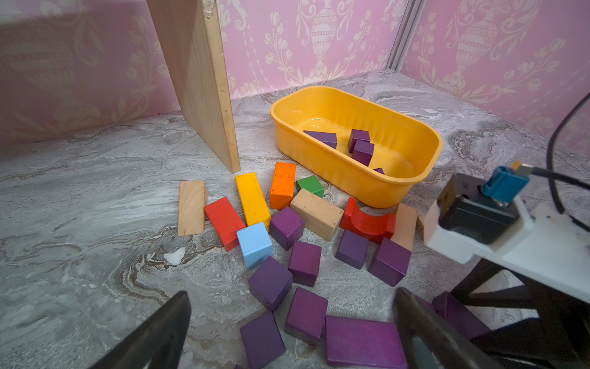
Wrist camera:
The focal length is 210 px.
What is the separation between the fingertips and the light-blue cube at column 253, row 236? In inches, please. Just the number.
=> 5.1
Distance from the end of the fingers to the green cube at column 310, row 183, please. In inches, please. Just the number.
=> 8.1
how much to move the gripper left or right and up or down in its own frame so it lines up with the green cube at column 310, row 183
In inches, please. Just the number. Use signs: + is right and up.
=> 1.0, -1.9
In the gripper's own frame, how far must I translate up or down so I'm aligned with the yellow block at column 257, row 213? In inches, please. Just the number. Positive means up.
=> -2.4
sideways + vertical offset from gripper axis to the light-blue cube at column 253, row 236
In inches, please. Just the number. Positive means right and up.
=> -1.6, -2.3
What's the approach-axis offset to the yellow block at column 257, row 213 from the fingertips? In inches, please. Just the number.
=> 5.8
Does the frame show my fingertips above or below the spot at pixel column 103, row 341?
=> above
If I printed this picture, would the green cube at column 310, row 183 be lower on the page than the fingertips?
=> no
